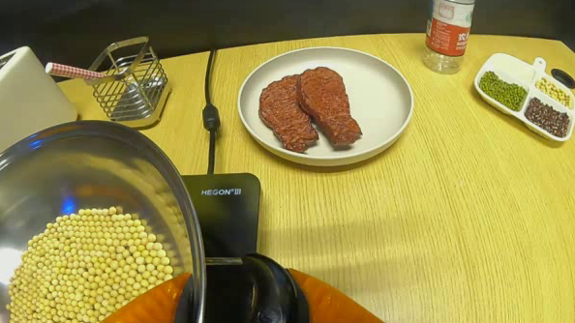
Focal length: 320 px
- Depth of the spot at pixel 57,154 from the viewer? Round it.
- About 8 inches.
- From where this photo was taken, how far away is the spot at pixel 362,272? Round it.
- About 10 inches.
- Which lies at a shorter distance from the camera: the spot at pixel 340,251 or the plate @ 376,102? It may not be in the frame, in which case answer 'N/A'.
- The spot at pixel 340,251.
